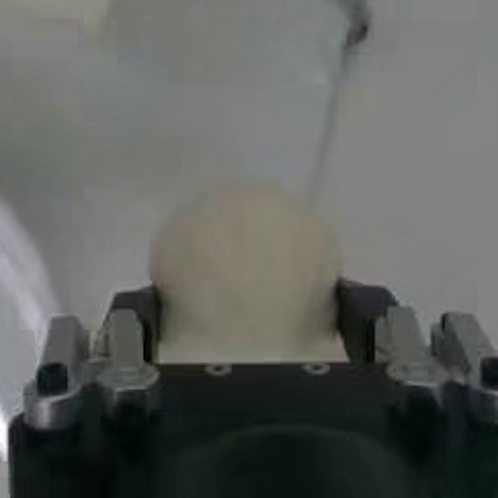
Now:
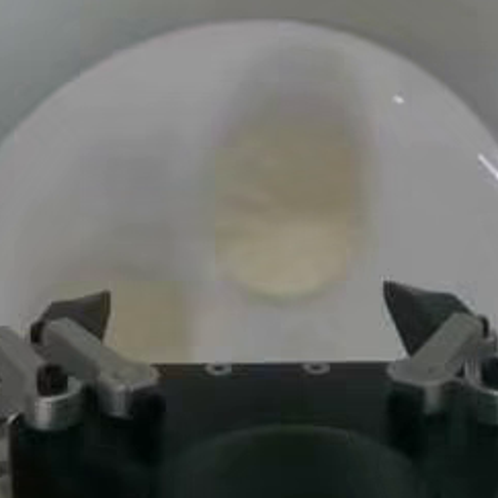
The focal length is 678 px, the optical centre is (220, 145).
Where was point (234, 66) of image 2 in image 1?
out of view
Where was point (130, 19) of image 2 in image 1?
out of view
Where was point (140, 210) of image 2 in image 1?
out of view
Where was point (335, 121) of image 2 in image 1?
out of view
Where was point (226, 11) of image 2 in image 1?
out of view
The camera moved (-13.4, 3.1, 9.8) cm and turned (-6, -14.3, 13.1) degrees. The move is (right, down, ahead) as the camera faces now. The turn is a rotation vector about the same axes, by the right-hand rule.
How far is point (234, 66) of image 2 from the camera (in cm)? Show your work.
Match in image 1: out of view, so can't triangulate
Depth by eye ≈ 30.7 cm
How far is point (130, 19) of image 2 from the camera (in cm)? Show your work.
Match in image 1: out of view, so can't triangulate
Depth by eye ≈ 31.8 cm
